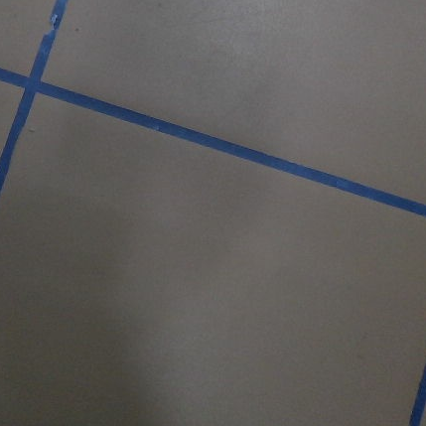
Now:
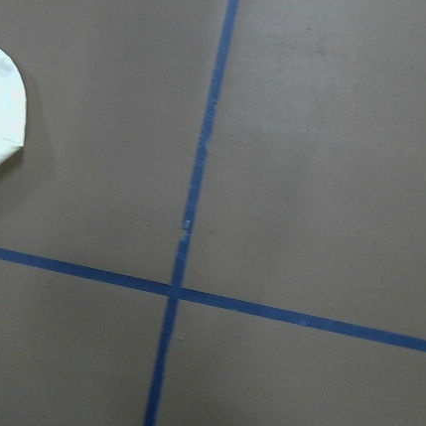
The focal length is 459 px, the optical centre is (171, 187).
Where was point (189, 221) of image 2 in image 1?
[56, 16]
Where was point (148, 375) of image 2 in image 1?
out of view
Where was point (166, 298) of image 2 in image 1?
[22, 90]
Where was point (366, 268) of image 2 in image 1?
[227, 85]
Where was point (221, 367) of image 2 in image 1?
[70, 163]
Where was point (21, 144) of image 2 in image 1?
out of view
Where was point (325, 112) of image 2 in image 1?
out of view
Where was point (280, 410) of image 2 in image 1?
[122, 208]
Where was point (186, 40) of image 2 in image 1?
out of view
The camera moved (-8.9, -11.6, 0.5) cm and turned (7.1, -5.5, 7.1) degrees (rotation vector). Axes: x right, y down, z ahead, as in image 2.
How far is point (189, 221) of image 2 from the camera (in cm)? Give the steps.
Same point in image 1: (56, 16)
Lens distortion: small
Corrected for the turn = (56, 16) rotated by (-7.1, 5.5, -7.1) degrees = (89, 93)
Disparity in y = 93 - 221 = -128 px
Pixels from centre = 93 - 187 = -94 px
Depth = (focal length * move down - pixels from centre * move ahead) / disparity = (459 * (-11.6) - (-94) * 0.5) / (-128) = (-5324.4 - (-47)) / (-128) = -5277.4 / (-128) = 41.2 cm
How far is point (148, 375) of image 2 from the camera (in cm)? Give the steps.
Same point in image 1: out of view, so can't triangulate
Estimated depth ≈ 38.8 cm
